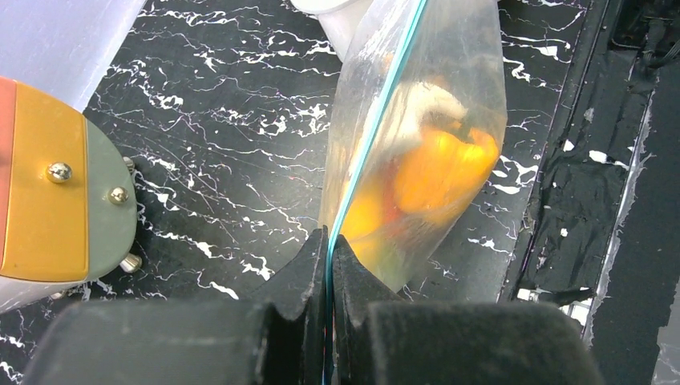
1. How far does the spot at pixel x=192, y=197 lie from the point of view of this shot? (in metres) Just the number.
0.478
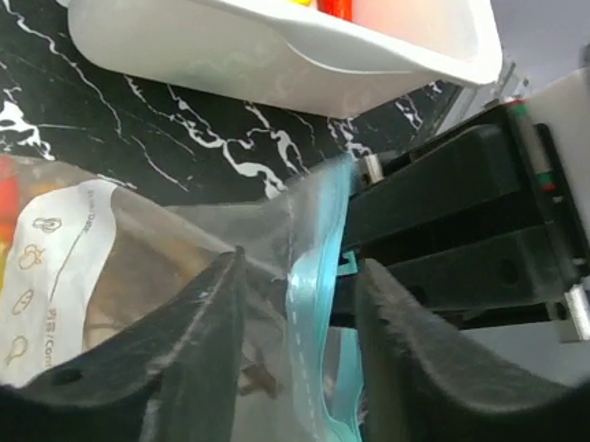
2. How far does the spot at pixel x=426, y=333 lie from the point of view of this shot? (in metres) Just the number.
0.093
